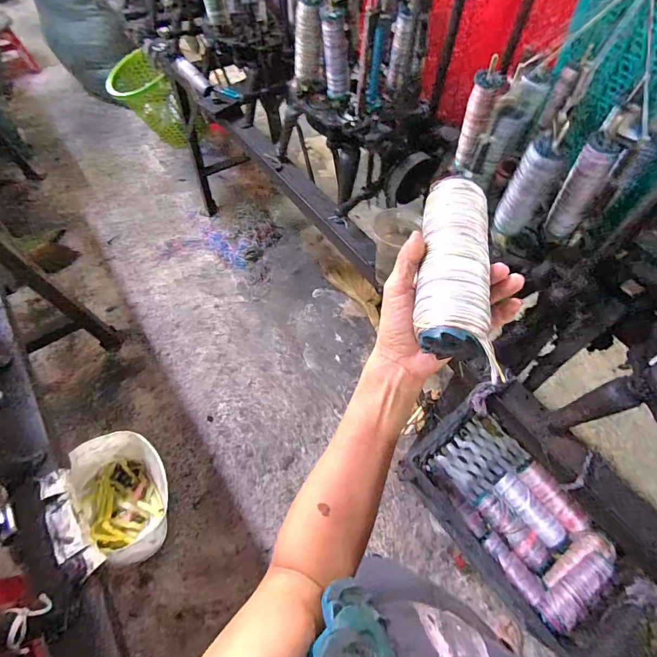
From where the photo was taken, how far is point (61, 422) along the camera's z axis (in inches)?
50.80

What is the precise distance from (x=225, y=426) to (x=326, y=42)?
1.13 meters

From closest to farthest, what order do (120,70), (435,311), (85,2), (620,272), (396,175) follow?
(435,311) < (620,272) < (396,175) < (120,70) < (85,2)

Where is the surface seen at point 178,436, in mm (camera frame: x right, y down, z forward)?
(-496, 355, 1336)

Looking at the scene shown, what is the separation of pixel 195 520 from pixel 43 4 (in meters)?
2.41

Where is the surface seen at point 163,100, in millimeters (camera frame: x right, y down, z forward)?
(-609, -848, 1426)

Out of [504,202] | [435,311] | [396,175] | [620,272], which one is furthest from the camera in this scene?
[396,175]

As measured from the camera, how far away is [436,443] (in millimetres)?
869

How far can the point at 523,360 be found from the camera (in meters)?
0.69

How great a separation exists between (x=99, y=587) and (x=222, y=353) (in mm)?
941

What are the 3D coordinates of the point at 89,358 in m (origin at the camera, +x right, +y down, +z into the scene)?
(-0.844, 0.101, 1.430)

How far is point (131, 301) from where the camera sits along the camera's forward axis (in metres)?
1.59

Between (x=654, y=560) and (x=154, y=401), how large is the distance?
4.678 feet

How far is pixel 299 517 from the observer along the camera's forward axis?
0.34 m

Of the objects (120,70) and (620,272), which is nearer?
(620,272)

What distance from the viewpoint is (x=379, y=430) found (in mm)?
329

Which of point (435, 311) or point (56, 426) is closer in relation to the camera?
point (435, 311)

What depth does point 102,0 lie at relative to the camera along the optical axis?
4.989 feet

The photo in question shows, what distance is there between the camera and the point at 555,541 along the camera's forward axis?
2.465 ft

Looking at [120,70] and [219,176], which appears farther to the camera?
[219,176]

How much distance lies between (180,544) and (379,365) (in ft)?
3.62

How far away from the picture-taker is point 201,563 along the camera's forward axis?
1133 mm

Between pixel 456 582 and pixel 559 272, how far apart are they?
0.93 metres
